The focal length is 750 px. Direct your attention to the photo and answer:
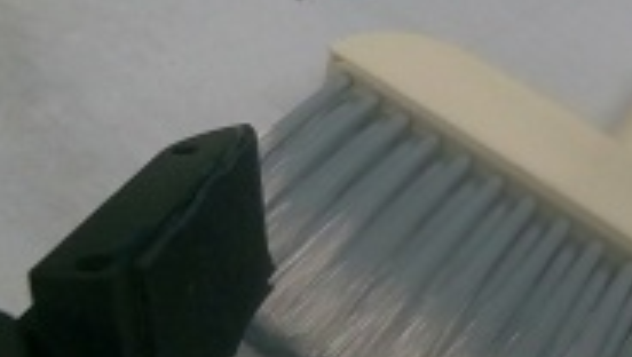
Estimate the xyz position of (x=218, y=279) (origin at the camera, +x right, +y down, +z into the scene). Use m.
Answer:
(-0.010, 0.011, 0.087)

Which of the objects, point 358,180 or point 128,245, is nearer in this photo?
point 128,245

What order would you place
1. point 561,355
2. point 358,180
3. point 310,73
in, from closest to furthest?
point 561,355, point 358,180, point 310,73

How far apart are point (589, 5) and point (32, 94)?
0.652 feet

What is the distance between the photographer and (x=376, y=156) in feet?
0.600

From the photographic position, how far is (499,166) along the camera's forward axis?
0.180m

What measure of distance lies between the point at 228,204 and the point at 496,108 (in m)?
0.117

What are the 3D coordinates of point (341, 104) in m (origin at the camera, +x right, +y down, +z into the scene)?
(0.007, -0.019, 0.193)

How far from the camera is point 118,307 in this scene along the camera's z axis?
7.0cm

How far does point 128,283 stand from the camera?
7.1cm

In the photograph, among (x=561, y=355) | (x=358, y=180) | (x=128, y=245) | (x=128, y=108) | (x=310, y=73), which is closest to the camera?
(x=128, y=245)

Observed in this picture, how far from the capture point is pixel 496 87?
196 mm

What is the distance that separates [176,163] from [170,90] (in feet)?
0.392

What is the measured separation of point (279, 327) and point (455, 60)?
0.089 m

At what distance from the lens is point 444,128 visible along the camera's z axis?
0.185 meters

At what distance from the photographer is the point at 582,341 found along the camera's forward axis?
157 millimetres

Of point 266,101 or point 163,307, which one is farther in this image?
point 266,101

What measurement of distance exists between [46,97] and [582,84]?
0.161 meters

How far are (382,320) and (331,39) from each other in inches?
4.18

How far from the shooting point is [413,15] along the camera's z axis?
252 mm

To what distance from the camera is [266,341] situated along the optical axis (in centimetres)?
15.7

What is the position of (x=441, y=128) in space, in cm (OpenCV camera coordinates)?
(3.2, -1.3, 18.5)

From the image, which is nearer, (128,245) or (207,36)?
(128,245)
